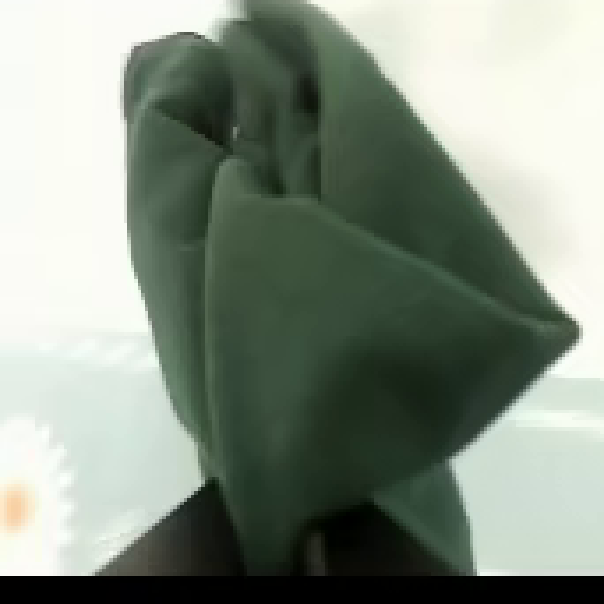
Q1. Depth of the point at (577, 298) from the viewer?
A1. approx. 12.5 in

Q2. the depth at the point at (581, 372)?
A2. approx. 12.6 in

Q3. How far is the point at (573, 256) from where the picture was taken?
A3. approx. 12.4 in

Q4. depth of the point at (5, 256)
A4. approx. 22.4 in

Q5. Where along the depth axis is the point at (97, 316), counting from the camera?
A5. approx. 20.2 in

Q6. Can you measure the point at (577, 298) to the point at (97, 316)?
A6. approx. 12.1 in

